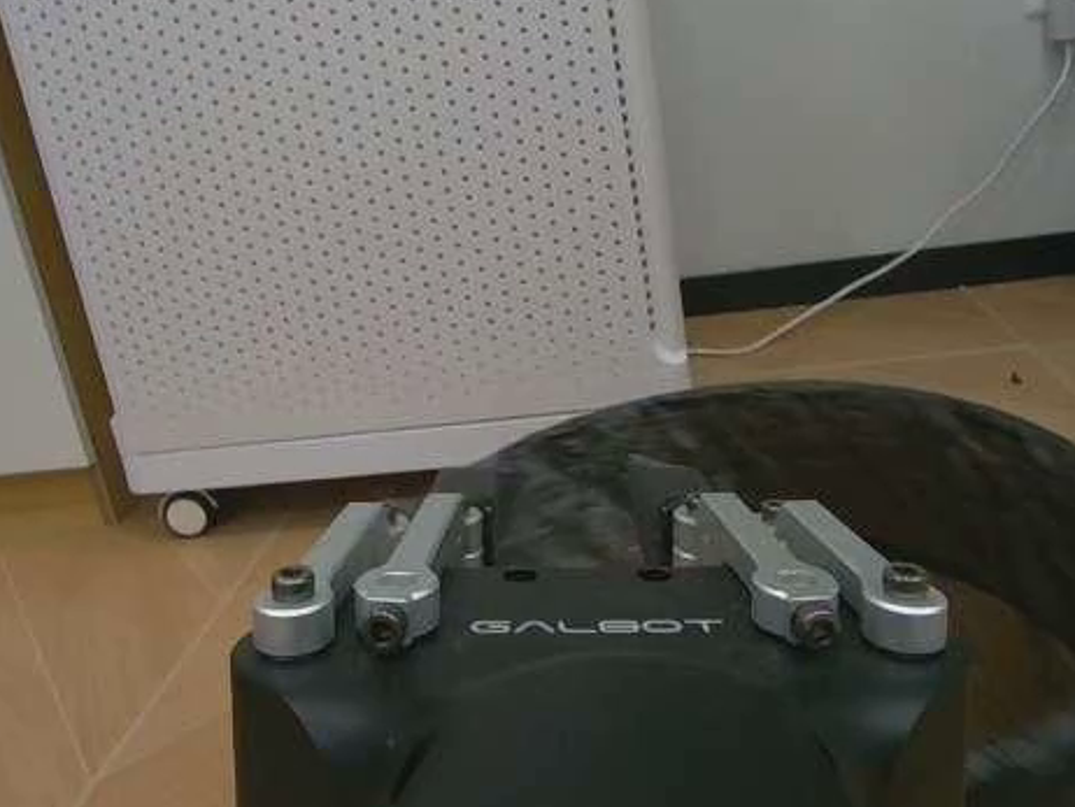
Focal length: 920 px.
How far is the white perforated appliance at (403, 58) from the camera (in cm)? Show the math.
Real size ≈ 53.8 cm
Endpoints: (28, 105), (643, 29)
Size in the image = √((643 - 28)² + (105 - 29)²) = 620 px
Depth = focal length × real size / size in the image = 920 × 53.8 / 620 = 79.8 cm
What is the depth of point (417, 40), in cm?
74.3
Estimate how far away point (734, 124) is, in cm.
124.5
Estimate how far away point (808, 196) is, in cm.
125.8
